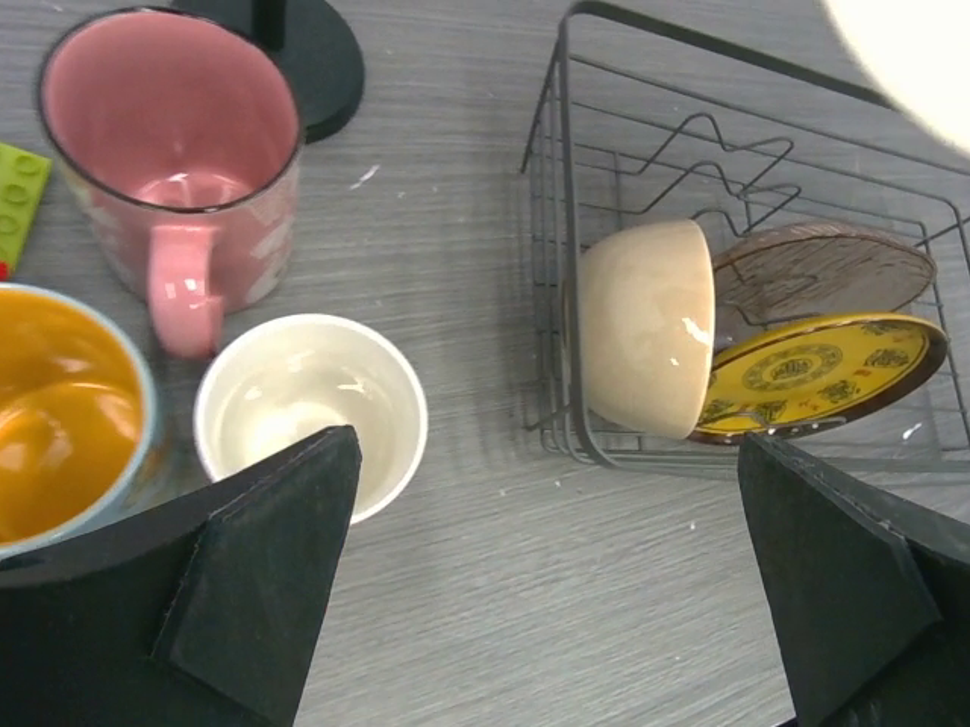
In the wrist camera image, does the small yellow plate near (828, 367) need to be moved right or left to be at the plain pink mug? -> left
To reach the plain pink mug, which vertical direction in the picture must the small yellow plate near (828, 367) travel? -> up
